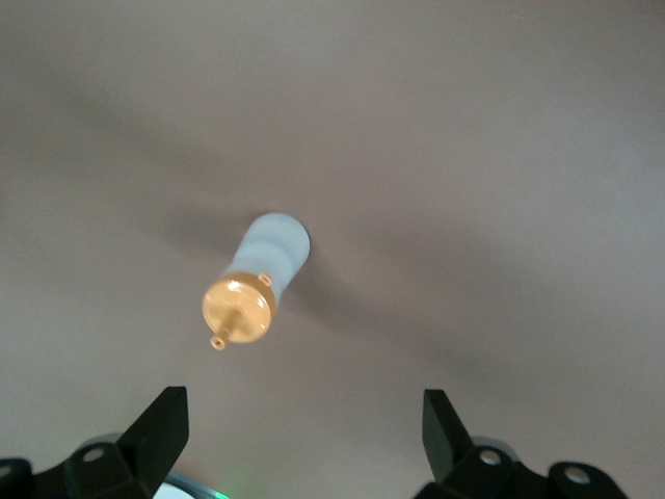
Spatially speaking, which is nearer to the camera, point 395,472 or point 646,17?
point 646,17

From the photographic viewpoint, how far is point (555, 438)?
51.5 centimetres

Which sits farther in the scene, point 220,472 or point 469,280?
point 220,472

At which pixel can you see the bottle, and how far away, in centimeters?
(255, 290), 27.7 centimeters

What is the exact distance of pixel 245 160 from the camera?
41.7cm

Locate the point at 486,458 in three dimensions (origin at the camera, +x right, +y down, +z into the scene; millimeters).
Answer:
(40, 54, 104)

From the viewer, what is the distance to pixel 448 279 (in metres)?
0.447

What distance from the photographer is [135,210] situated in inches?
17.61

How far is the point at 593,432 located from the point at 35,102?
754 millimetres

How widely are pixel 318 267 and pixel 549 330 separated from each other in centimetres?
27.5

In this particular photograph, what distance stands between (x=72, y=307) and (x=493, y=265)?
1.670 ft

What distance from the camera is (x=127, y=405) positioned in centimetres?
55.2

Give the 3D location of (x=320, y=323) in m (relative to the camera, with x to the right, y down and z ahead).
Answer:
(-0.017, 0.087, 0.480)

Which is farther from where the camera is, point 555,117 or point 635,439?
point 635,439

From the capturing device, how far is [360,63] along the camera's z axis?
37.7cm

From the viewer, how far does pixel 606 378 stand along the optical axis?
0.478 m

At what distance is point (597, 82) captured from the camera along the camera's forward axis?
1.205 feet

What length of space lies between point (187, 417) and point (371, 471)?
48.4 centimetres
